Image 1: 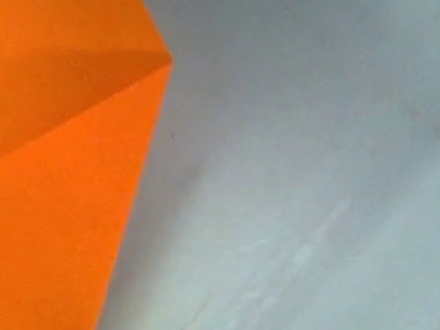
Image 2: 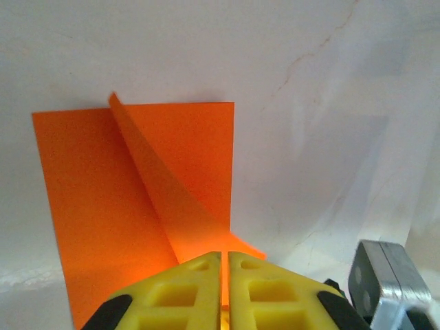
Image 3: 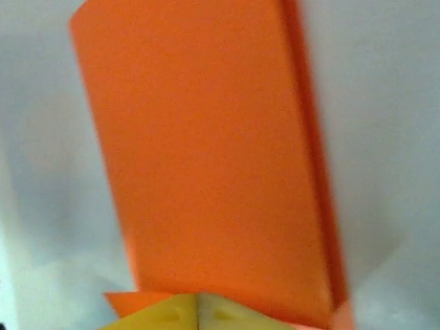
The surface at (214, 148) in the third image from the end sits 15.2cm from the camera.
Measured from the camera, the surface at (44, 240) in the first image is 10.6cm away.
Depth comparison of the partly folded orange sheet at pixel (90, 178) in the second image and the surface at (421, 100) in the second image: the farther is the surface at (421, 100) in the second image.
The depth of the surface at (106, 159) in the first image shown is 10.6cm.
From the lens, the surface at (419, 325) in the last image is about 9.2cm away.
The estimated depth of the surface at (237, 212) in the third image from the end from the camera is 15.4cm.
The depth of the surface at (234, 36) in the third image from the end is 15.5cm.
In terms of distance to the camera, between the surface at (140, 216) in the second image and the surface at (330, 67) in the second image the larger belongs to the surface at (330, 67) in the second image.
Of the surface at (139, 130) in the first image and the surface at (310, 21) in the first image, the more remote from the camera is the surface at (310, 21) in the first image.
